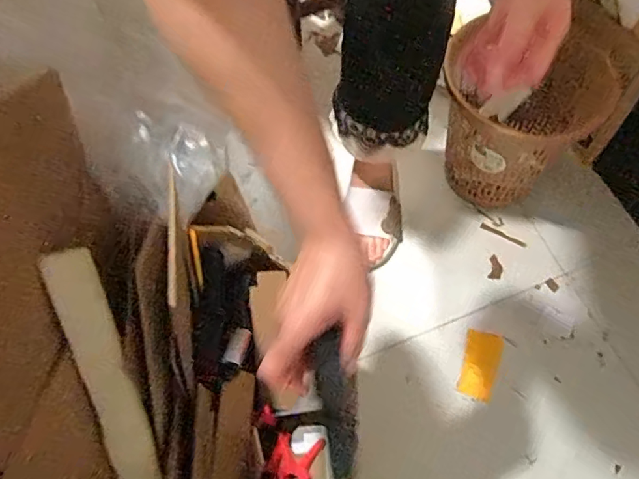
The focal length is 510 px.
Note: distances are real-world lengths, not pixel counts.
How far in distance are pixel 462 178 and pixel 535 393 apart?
0.401m

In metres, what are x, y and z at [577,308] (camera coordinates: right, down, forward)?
(0.463, 0.125, 0.892)

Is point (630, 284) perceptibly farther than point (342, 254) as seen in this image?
Yes

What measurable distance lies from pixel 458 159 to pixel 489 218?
14.1 centimetres

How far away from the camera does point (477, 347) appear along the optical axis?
880 mm

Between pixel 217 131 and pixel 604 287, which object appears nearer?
pixel 217 131

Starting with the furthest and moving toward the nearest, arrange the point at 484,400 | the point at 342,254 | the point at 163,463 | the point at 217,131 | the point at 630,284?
the point at 630,284 > the point at 484,400 > the point at 217,131 > the point at 163,463 > the point at 342,254

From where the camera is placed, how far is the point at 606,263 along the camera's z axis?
37.00 inches

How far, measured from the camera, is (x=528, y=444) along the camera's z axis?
81.0 cm

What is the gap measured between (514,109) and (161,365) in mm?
716

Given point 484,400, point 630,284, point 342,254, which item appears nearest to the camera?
point 342,254

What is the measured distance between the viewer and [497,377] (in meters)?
0.853

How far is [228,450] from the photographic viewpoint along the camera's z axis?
0.682 metres

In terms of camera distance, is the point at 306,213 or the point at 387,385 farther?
the point at 387,385

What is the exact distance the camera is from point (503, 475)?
0.795 metres

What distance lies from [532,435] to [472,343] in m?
0.174

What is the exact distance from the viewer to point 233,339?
0.720 metres

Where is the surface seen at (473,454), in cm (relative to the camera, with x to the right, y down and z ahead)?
(24.7, 34.3, 80.5)

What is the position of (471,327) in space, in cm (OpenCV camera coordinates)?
(27.2, 15.7, 89.9)

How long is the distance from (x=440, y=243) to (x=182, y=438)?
1.928 ft

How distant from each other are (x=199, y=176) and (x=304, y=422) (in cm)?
37.8

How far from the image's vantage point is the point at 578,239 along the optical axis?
0.959m

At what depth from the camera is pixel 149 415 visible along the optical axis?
0.599 metres
